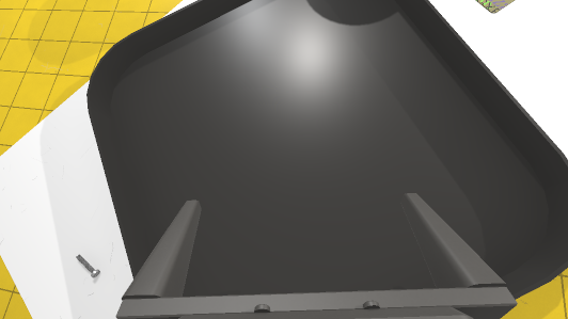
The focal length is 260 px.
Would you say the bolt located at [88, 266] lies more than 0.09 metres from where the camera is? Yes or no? yes
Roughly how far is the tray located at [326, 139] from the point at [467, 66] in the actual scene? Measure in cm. It's about 10.9 centimetres.
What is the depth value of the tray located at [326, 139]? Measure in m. The tray located at [326, 139] sits about 0.195 metres away.
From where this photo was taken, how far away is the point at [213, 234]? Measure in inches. 7.4 inches from the camera.
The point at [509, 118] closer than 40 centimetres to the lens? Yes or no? yes
